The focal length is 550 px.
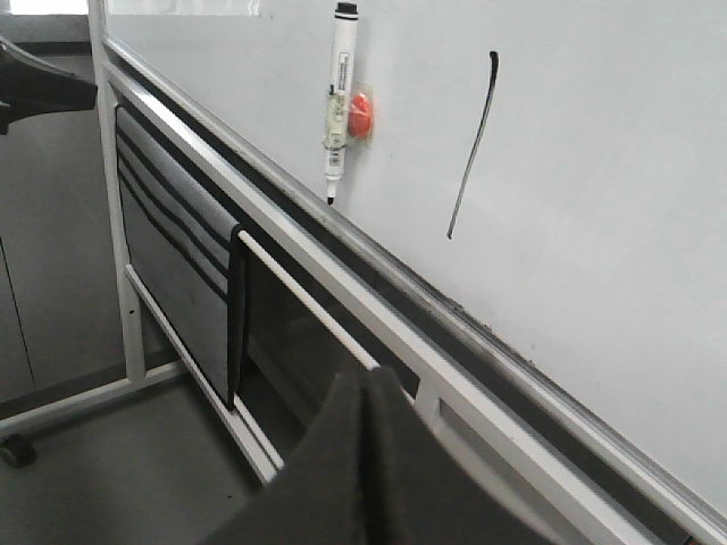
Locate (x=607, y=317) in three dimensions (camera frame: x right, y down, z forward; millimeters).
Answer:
(117, 28, 274)

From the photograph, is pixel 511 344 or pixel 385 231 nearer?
pixel 511 344

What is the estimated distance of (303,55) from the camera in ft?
1.411

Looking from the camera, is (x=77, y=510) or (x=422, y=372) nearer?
(x=422, y=372)

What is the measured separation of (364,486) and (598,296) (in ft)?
0.705

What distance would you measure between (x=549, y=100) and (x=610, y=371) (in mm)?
137

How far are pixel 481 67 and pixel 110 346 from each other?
114.1 centimetres

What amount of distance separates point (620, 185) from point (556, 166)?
0.113 ft

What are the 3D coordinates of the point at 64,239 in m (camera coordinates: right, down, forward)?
(-0.546, -0.039, 1.009)

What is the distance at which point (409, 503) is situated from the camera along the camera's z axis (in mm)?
68

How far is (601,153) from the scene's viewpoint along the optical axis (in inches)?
10.09

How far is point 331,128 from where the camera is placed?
1.261 ft

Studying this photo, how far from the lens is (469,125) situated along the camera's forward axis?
1.030ft

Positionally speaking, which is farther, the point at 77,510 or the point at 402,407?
the point at 77,510

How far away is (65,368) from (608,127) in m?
1.226

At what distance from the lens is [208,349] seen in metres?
0.774

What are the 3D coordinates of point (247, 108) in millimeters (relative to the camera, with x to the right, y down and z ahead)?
(-114, -143, 525)

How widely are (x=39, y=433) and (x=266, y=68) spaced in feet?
3.667

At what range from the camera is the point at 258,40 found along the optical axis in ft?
1.570

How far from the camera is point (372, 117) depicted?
380 millimetres

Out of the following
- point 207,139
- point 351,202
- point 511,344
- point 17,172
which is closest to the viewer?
point 511,344

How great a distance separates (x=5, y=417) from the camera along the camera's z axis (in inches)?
45.50

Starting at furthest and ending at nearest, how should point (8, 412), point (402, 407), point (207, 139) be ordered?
point (8, 412) > point (207, 139) > point (402, 407)
